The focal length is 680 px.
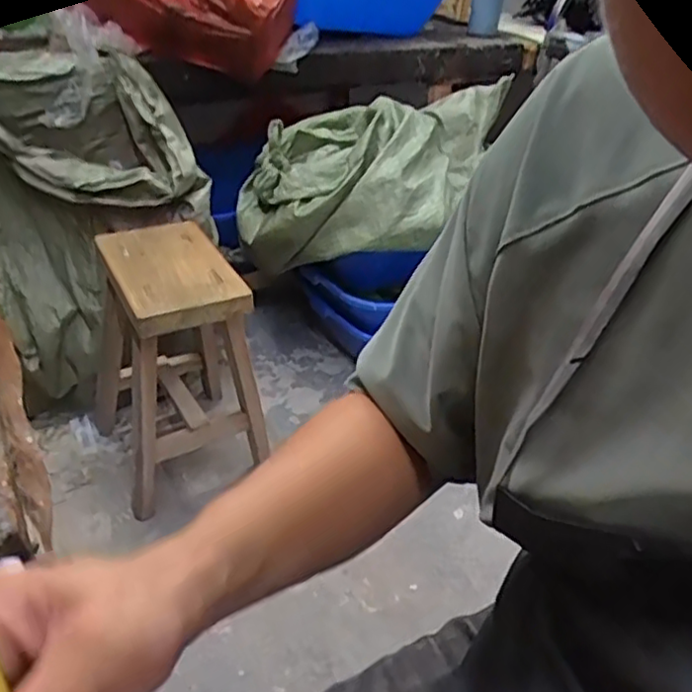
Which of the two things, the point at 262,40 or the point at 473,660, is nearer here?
the point at 473,660

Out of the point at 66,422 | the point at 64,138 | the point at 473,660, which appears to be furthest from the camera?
the point at 66,422

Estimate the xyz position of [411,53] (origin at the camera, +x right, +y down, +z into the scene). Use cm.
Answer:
(17.1, -75.8, 176.2)

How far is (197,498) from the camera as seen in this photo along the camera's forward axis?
1362mm

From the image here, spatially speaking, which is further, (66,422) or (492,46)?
(492,46)

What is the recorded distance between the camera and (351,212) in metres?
1.371

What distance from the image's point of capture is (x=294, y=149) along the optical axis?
57.36 inches

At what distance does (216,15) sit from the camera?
4.377 feet

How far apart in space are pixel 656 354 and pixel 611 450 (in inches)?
1.79

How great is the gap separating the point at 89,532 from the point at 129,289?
49.3 cm

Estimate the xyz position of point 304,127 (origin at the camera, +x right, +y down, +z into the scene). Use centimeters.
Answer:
(-9.1, -48.5, 150.5)

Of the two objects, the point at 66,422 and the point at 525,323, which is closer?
the point at 525,323

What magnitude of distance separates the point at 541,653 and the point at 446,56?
5.734ft

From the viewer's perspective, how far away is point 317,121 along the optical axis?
153.0 centimetres

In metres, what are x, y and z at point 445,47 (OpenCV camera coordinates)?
(0.265, -0.794, 1.808)

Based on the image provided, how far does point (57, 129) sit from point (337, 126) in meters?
0.576

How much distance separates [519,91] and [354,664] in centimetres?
151.4

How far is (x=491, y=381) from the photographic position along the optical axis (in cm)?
34.1

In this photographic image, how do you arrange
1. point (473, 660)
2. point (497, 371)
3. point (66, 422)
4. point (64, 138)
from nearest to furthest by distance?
1. point (497, 371)
2. point (473, 660)
3. point (64, 138)
4. point (66, 422)

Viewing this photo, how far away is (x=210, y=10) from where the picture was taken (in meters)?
1.297

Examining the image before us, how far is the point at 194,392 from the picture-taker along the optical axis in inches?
61.64

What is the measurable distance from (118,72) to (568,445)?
1.295 meters

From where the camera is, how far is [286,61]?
1.486 metres
